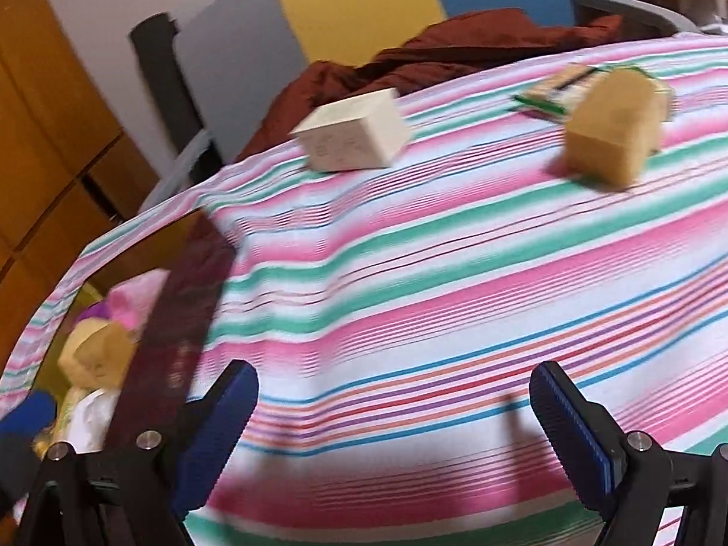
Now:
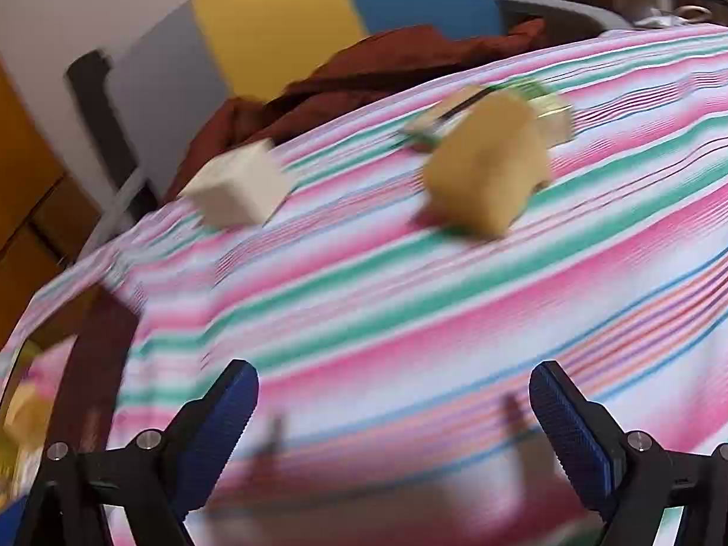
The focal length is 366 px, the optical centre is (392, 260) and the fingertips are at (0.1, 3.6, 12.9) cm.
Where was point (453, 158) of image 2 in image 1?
[593, 114]
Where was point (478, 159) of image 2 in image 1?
[615, 117]
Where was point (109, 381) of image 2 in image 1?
[198, 316]
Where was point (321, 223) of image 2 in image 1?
[453, 168]
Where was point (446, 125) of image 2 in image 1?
[563, 94]
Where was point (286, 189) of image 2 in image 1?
[406, 139]
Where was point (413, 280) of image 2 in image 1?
[558, 217]
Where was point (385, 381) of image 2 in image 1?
[542, 300]
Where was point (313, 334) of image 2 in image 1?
[464, 259]
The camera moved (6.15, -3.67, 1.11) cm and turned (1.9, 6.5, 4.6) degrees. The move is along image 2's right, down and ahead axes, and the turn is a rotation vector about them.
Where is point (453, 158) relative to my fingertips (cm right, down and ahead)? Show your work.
In image 1: (593, 114)
Lens distortion: too large to triangulate
Depth by eye: about 19.4 cm
Right of the camera: about 3.4 cm
Down from the camera: about -5.6 cm
Offset = (right, down, depth) - fingertips = (3.4, -5.6, 19.4) - (0.1, 3.6, 12.9) = (3.3, -9.2, 6.5) cm
Between the fingers? no
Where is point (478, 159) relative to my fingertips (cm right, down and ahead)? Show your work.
In image 1: (615, 117)
Lens distortion: too large to triangulate
Depth by eye: about 18.5 cm
Right of the camera: about 4.6 cm
Down from the camera: about -5.4 cm
Offset = (right, down, depth) - fingertips = (4.6, -5.4, 18.5) - (0.1, 3.6, 12.9) = (4.5, -9.0, 5.6) cm
Between the fingers? no
